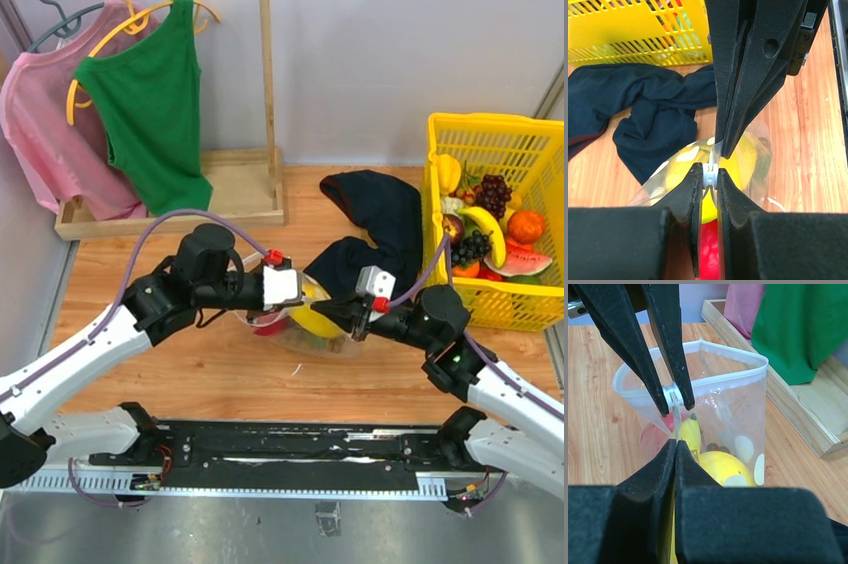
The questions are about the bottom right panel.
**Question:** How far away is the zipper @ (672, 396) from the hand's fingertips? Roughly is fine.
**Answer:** Something like 0.03 metres.

